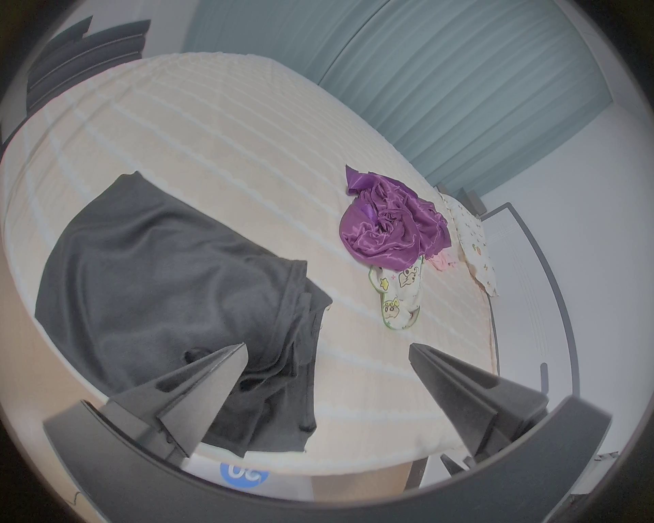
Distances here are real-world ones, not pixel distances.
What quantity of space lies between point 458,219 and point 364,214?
3.148 feet

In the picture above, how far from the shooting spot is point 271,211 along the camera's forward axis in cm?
25.3

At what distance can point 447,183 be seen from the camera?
1.38 m

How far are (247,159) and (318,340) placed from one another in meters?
0.31

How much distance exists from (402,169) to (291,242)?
0.85 meters

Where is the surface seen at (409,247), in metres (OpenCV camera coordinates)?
(0.152, -0.026, 0.302)

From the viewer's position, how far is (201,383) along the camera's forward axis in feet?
0.16

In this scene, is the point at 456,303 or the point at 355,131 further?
the point at 355,131

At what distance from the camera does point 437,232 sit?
0.32 m

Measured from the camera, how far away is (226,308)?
140 mm

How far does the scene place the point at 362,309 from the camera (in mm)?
277

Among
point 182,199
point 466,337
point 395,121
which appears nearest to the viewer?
point 182,199

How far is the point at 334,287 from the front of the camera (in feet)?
0.86

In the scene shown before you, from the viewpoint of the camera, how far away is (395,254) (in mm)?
292

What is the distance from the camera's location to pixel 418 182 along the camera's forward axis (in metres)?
0.89

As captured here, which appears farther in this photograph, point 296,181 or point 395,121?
point 395,121

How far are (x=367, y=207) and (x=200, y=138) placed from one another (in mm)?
339

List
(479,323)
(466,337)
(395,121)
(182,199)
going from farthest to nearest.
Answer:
(395,121) > (479,323) > (466,337) > (182,199)

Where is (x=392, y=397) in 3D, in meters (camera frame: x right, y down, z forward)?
(0.110, 0.224, 0.236)

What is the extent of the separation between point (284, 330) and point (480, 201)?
188.7cm

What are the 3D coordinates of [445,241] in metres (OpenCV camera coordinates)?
(0.346, -0.057, 0.451)

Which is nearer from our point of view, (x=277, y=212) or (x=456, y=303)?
(x=277, y=212)

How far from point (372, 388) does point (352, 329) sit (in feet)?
0.32
